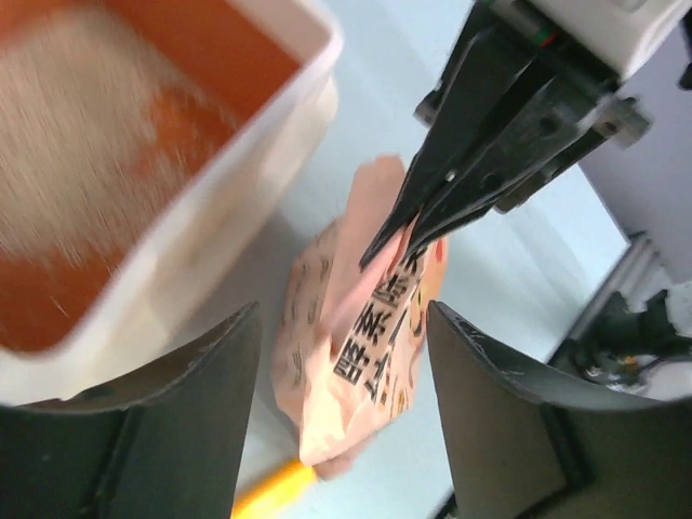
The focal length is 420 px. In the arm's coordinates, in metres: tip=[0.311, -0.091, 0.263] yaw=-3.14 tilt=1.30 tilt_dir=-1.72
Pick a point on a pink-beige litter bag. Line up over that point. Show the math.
Pink-beige litter bag: at (357, 391)
Spot straight below the gripper: (209, 382)
Offset right in the picture ~ 0.051 m
Offset up in the picture ~ -0.018 m
Picture right, in the arm's axes = (cos(yaw), sin(yaw)) = (cos(-3.14), sin(-3.14)) = (-1.000, -0.002)
Picture up, in the arm's axes = (-sin(yaw), cos(yaw)) = (0.002, -1.000)
Move = offset right * picture right + offset up * picture up = 0.051 * (-1.000, -0.002) + (-0.018) * (0.002, -1.000) = (-0.051, 0.018) m
Target = tip + move = (0.311, -0.091) + (-0.051, 0.018) = (0.260, -0.073) m
Length of the move = sqrt((-0.051)**2 + 0.018**2) = 0.054 m
Lined up before moving (within 0.02 m)? 0.054 >= 0.02, so no
